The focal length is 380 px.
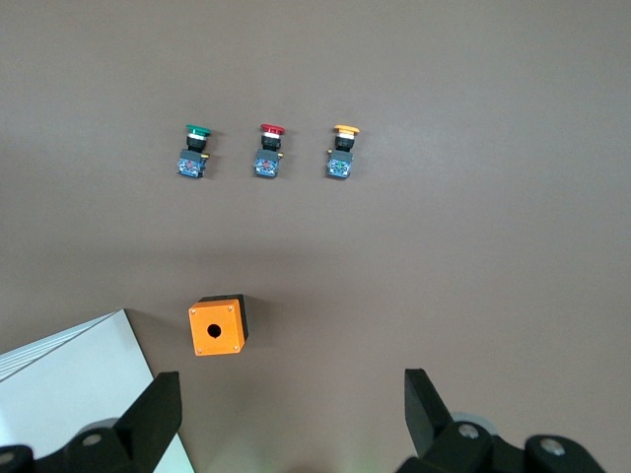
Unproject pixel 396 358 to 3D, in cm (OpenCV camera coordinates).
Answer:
(13.5, 20.5, 64.9)

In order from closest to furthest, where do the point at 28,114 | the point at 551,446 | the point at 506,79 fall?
the point at 551,446, the point at 506,79, the point at 28,114

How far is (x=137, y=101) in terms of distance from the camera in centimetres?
60.8

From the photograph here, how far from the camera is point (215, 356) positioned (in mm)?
662

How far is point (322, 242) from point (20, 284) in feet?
1.744

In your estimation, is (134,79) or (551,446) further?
(134,79)

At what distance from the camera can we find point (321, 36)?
0.583 m

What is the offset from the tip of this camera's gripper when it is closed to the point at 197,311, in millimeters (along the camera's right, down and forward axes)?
(-175, 54, 424)

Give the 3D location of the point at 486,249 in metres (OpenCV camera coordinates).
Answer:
(0.274, 0.019, 0.617)

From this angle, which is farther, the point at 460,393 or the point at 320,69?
the point at 460,393

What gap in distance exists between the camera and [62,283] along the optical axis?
654 mm

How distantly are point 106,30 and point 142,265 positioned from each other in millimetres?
379

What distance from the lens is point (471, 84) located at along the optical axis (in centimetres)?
58.3

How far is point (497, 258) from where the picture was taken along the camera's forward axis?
2.029ft

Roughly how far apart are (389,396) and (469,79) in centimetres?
53.6

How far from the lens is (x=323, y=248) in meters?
0.628

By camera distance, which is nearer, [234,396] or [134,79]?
[134,79]

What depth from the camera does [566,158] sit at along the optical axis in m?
0.591

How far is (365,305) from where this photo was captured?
639 mm

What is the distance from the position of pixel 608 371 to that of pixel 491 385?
0.194 meters

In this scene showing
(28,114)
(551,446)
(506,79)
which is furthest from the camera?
(28,114)

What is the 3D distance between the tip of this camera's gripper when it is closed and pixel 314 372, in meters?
0.525

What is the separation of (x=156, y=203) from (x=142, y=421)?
0.567 meters

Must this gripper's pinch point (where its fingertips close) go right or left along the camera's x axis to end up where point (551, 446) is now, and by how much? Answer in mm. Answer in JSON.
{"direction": "right", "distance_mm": 69}

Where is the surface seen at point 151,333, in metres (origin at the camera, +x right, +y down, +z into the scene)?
(-0.289, 0.166, 0.660)

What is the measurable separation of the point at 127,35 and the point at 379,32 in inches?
15.47

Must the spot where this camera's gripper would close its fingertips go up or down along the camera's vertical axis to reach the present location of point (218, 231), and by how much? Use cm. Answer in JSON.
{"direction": "up", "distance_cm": 7.1}
